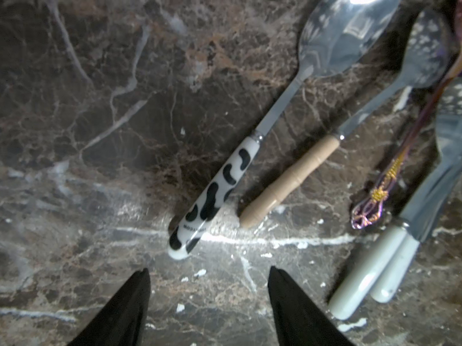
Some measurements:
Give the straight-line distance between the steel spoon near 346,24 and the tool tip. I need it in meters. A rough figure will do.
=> About 0.14 meters from the steel spoon near 346,24.
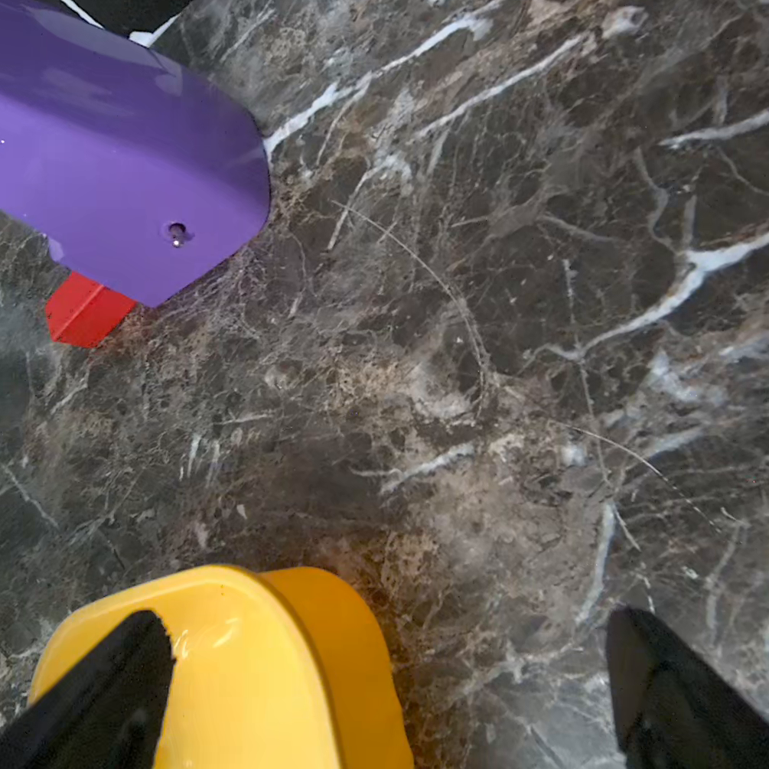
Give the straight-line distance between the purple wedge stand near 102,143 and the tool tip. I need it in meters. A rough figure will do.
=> About 0.22 meters from the purple wedge stand near 102,143.
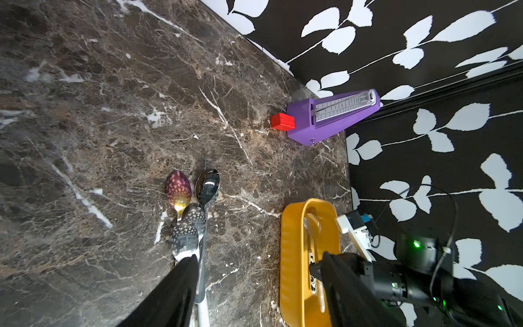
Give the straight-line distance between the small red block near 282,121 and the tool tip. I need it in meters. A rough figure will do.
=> About 0.36 meters from the small red block near 282,121.
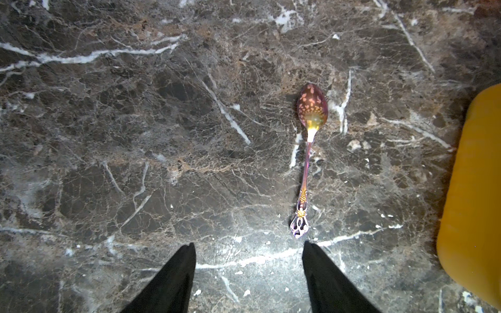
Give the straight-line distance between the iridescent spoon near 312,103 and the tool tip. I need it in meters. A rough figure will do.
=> About 0.16 meters from the iridescent spoon near 312,103.
